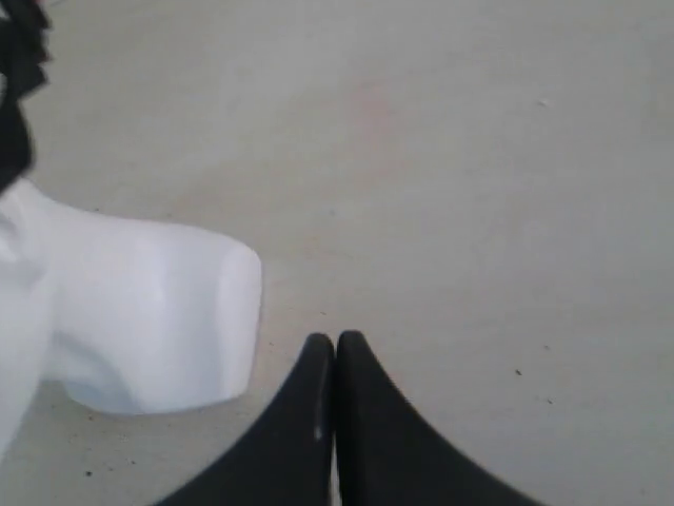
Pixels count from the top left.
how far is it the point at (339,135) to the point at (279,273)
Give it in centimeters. around 13.2 cm
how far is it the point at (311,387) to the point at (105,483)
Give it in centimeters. around 42.8 cm
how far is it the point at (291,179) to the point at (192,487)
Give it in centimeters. around 40.6 cm
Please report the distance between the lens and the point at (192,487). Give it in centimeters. around 6.3 cm
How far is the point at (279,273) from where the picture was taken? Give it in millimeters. around 435 mm
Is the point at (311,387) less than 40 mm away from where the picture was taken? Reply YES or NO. NO
